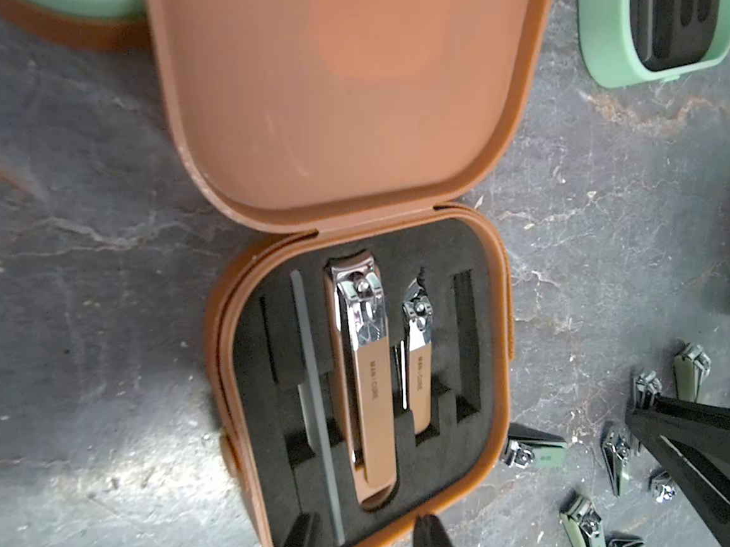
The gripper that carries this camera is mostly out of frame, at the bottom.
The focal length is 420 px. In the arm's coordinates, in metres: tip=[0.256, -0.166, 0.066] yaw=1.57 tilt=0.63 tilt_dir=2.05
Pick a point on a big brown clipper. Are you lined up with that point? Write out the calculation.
Big brown clipper: at (366, 360)
Where the gripper would land if it went straight down: (290, 454)
Error right in the picture ≈ 0.025 m
Error up in the picture ≈ 0.025 m
Picture right, in the arm's axes = (cos(yaw), sin(yaw)) = (cos(1.57), sin(1.57)) = (0.001, 1.000)
Picture up, in the arm's axes = (-sin(yaw), cos(yaw)) = (-1.000, 0.001)
Move = error right × picture right + error up × picture up = 0.025 × (0.001, 1.000) + 0.025 × (-1.000, 0.001) = (-0.025, 0.025) m
New position = tip + move = (0.256, -0.166) + (-0.025, 0.025) = (0.231, -0.141) m
Length of the move = √((-0.025)² + 0.025²) = 0.035 m
Lined up (within 0.02 m)? 0.035 ≥ 0.02, so no
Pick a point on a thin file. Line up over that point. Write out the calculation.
Thin file: at (316, 392)
Where the gripper would land if it went straight down: (290, 454)
Error right in the picture ≈ 0.009 m
Error up in the picture ≈ 0.016 m
Picture right, in the arm's axes = (cos(yaw), sin(yaw)) = (cos(1.57), sin(1.57)) = (0.001, 1.000)
Picture up, in the arm's axes = (-sin(yaw), cos(yaw)) = (-1.000, 0.001)
Move = error right × picture right + error up × picture up = 0.009 × (0.001, 1.000) + 0.016 × (-1.000, 0.001) = (-0.016, 0.009) m
New position = tip + move = (0.256, -0.166) + (-0.016, 0.009) = (0.240, -0.157) m
Length of the move = √((-0.016)² + 0.009²) = 0.018 m
Lined up before moving (within 0.02 m)? 0.018 < 0.02, so yes
